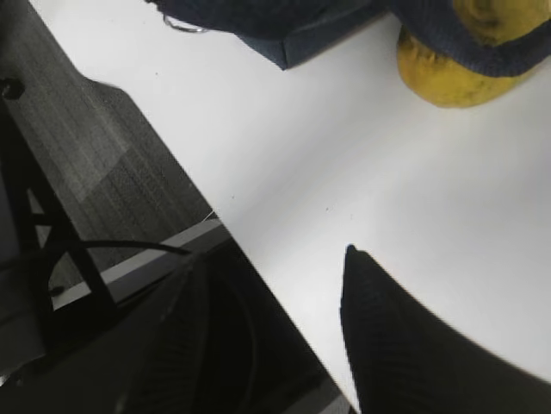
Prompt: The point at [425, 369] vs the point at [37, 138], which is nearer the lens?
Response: the point at [425, 369]

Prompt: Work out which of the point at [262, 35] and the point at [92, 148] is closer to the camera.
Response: the point at [262, 35]

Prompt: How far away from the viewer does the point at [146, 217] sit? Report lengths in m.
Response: 1.27 metres

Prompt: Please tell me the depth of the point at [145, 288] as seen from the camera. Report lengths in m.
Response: 0.70 metres

